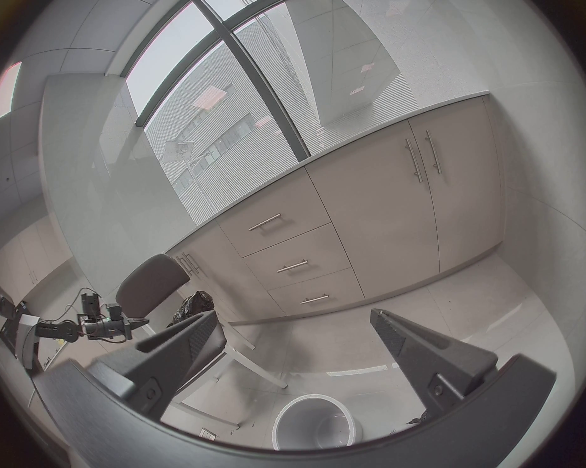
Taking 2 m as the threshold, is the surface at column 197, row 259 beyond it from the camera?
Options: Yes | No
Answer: No
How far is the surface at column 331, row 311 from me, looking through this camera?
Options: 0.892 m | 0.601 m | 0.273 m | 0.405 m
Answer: 0.892 m
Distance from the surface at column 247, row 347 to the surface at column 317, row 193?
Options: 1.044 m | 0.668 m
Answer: 1.044 m
